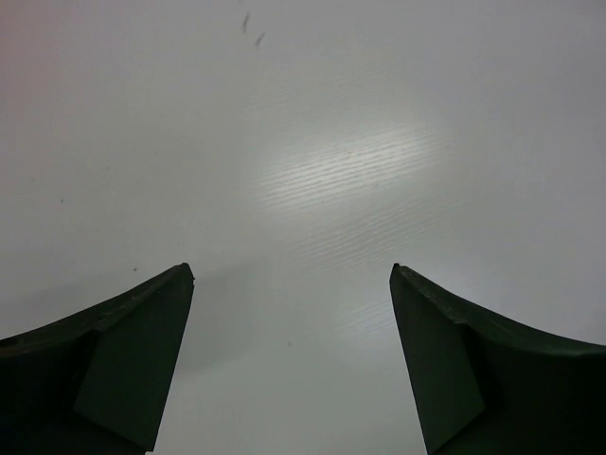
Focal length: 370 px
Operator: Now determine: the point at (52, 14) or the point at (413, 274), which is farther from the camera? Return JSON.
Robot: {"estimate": "point at (52, 14)"}
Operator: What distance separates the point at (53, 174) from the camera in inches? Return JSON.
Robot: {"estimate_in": 10.8}
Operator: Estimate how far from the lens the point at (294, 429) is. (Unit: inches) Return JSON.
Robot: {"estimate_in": 12.9}
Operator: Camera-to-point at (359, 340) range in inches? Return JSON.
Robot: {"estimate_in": 13.4}
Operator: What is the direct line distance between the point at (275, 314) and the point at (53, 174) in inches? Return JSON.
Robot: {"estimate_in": 8.0}
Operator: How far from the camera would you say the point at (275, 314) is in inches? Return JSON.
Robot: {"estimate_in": 12.6}
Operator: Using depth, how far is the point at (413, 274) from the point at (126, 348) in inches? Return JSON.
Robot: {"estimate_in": 3.6}
